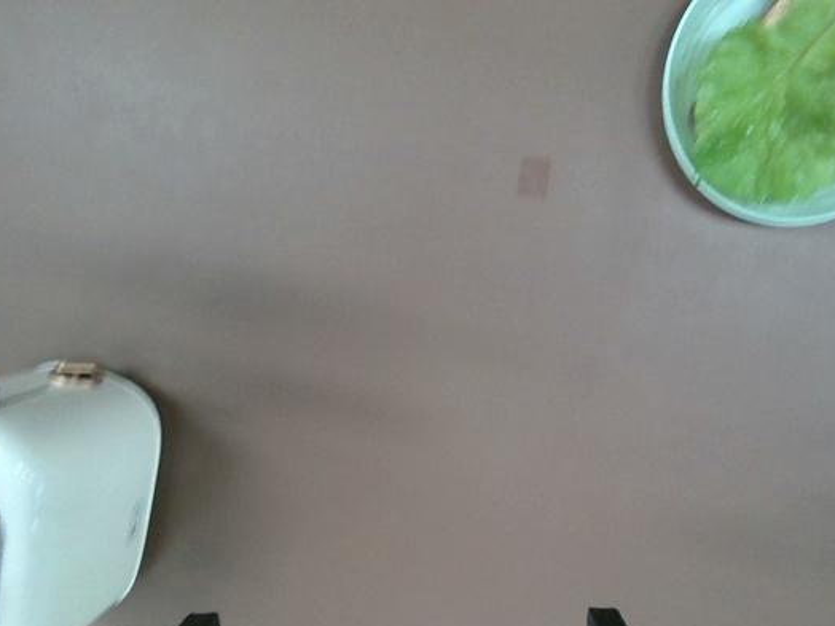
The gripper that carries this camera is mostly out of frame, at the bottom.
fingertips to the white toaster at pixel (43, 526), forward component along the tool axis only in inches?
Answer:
Around 9.9 in
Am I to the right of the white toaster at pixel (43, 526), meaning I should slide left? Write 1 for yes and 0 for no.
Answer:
1
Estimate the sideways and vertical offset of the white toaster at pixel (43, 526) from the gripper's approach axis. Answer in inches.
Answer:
Left by 10.5 in, then down by 2.1 in
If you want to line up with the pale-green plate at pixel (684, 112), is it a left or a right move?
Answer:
Right
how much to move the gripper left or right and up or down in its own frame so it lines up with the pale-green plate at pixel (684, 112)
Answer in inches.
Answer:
Right by 7.3 in, then up by 9.4 in
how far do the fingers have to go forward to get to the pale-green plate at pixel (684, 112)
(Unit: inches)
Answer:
Around 12.1 in
